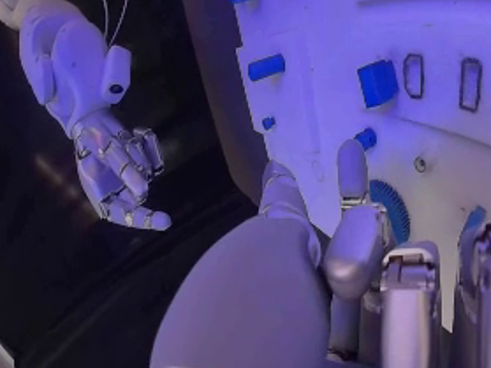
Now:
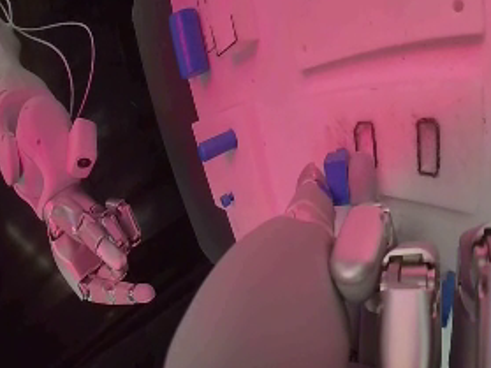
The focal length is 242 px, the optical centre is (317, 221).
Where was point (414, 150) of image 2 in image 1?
[457, 85]
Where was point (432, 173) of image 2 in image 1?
[471, 108]
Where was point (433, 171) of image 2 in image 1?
[473, 107]
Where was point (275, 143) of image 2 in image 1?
[324, 68]
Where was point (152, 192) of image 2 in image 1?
[182, 121]
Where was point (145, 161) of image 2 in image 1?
[177, 90]
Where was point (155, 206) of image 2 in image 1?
[185, 135]
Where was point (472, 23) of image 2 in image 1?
out of view
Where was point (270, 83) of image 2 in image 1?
[323, 11]
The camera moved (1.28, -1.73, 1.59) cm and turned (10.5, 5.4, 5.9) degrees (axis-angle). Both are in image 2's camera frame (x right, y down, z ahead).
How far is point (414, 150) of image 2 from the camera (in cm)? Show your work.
Match in image 1: (457, 85)
Lens distortion: too large to triangulate
Depth ≈ 11.7 cm
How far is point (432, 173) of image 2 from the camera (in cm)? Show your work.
Match in image 1: (471, 108)
Lens distortion: too large to triangulate
Depth ≈ 11.5 cm
